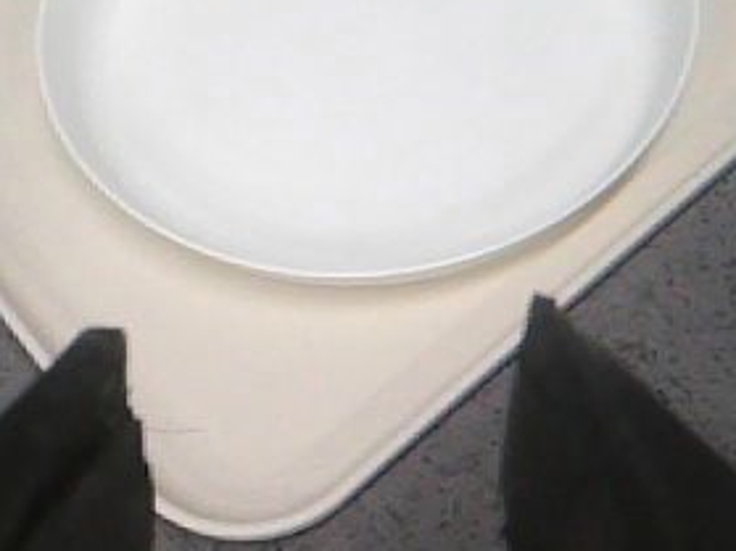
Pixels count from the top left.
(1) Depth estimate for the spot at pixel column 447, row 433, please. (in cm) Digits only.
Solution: 31.0
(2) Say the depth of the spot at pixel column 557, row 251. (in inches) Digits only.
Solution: 13.0
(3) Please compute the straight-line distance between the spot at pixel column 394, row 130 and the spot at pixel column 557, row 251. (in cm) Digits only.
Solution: 5.6
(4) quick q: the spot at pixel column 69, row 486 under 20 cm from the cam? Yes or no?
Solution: Yes
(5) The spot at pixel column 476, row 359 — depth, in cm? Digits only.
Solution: 31.6
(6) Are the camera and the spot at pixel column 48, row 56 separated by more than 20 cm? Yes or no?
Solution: Yes
